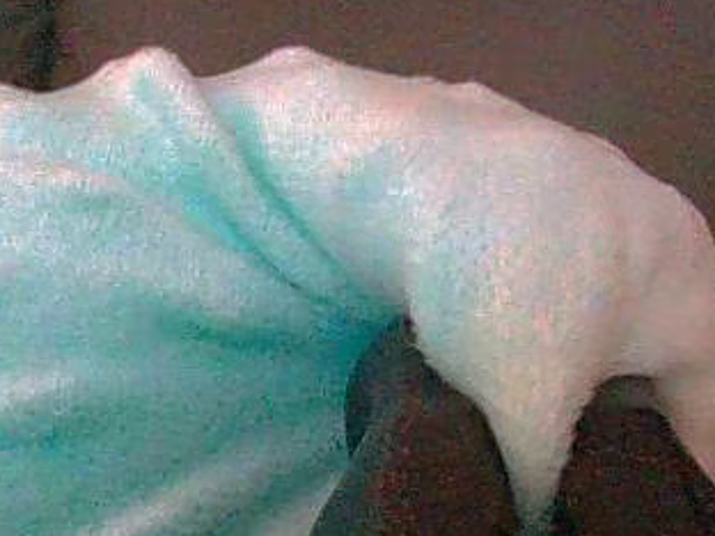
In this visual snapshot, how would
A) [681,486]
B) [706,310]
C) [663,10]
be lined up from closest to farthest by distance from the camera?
[681,486] → [706,310] → [663,10]

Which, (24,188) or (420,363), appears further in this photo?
(24,188)

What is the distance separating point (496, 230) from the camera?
0.260ft

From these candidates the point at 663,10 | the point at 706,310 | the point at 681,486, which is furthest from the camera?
the point at 663,10

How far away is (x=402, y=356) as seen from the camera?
8.5 cm

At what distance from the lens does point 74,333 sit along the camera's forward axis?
0.337 ft

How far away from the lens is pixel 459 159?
88 mm

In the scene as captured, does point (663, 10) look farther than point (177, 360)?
Yes

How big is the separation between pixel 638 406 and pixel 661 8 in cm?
47.9

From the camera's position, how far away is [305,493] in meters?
0.103

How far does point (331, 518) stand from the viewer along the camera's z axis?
0.224 feet

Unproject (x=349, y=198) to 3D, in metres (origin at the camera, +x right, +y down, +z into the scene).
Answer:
(-0.001, -0.007, 0.097)

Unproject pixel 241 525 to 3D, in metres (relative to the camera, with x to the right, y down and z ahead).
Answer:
(-0.012, 0.028, 0.101)

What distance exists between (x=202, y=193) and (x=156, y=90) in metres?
0.016

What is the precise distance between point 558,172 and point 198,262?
0.043 metres

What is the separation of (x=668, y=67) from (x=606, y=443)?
18.88 inches

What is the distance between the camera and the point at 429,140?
0.092 meters

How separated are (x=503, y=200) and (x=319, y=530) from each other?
33 millimetres

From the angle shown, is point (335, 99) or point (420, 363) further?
point (335, 99)

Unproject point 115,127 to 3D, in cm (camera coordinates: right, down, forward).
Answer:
(-2.9, -1.7, 11.5)

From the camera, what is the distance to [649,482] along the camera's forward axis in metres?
0.067

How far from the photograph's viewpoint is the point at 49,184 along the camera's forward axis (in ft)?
0.360
